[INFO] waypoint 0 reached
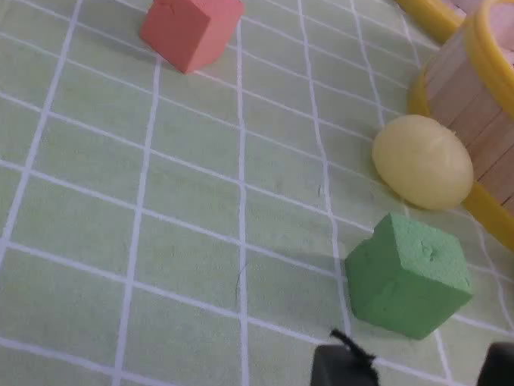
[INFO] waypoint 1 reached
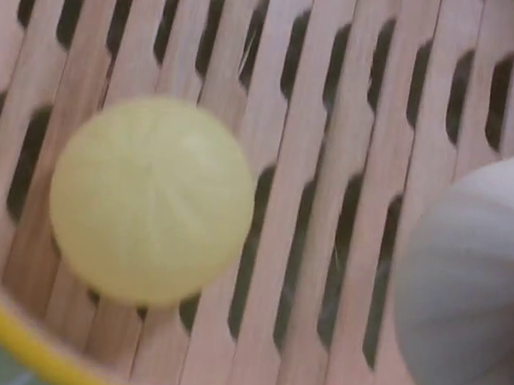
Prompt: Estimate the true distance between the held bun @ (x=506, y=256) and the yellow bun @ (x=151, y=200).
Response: Just about 4.5 in.

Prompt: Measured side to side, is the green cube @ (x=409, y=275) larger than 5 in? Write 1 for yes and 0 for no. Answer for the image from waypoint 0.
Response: 0

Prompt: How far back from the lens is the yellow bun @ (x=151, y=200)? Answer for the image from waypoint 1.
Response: 7.9 in.

